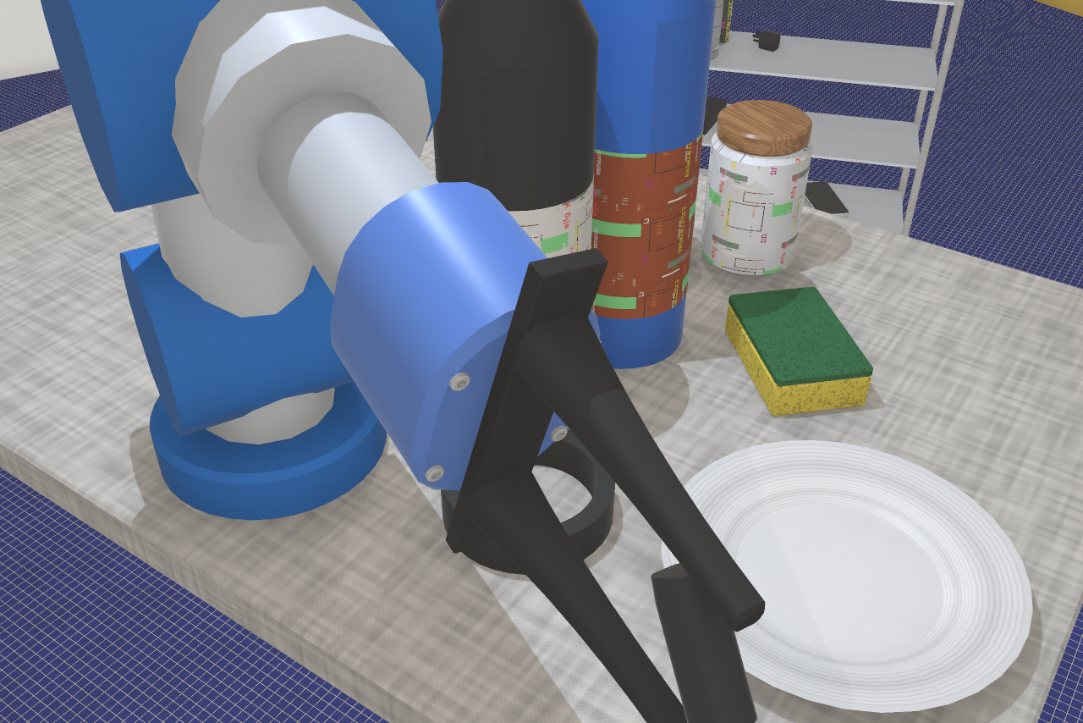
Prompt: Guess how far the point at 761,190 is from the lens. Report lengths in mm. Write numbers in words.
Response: seven hundred fifty-seven millimetres

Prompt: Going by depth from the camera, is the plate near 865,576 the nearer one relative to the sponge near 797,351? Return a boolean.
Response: true

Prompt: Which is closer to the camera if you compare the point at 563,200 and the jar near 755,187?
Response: the point at 563,200

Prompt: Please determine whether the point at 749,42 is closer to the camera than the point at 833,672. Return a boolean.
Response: false

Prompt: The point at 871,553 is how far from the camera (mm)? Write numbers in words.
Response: five hundred eighty millimetres

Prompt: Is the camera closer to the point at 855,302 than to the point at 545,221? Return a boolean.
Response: false

